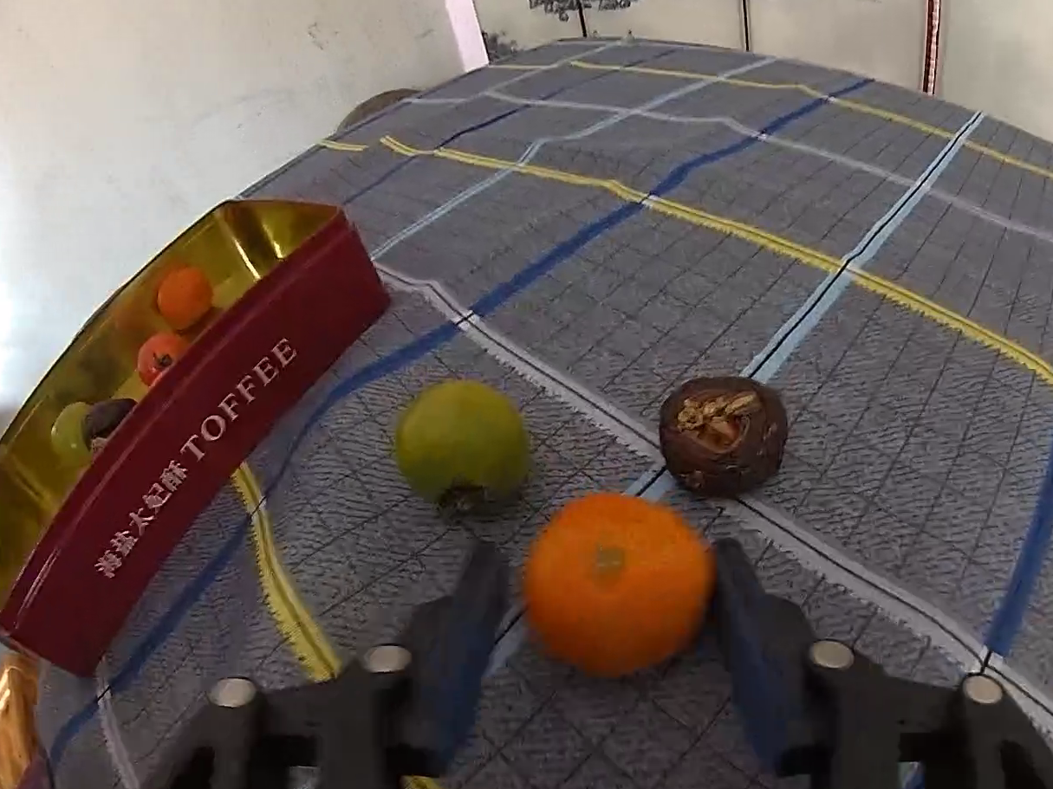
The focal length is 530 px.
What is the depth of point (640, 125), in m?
0.314
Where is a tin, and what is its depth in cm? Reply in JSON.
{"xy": [198, 438], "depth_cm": 15.7}
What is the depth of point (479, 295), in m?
0.212
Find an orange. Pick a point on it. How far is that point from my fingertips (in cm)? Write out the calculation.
Where the fingertips would meet: pixel (606, 568), depth ≈ 12.9 cm
Orange: pixel (617, 582), depth ≈ 9.7 cm
Forward = object depth − fingertip depth = 9.7 − 12.9 = -3.2 cm
Right of the fingertips ≈ 0.2 cm
Down from the fingertips ≈ -0.6 cm
Total distance = √(forward² + right² + down²) = √((-3.2)² + 0.2² + (-0.6)²) = 3.3 cm
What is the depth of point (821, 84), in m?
0.348
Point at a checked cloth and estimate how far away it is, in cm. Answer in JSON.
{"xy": [909, 316], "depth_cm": 16.9}
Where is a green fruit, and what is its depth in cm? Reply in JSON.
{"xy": [460, 441], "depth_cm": 12.7}
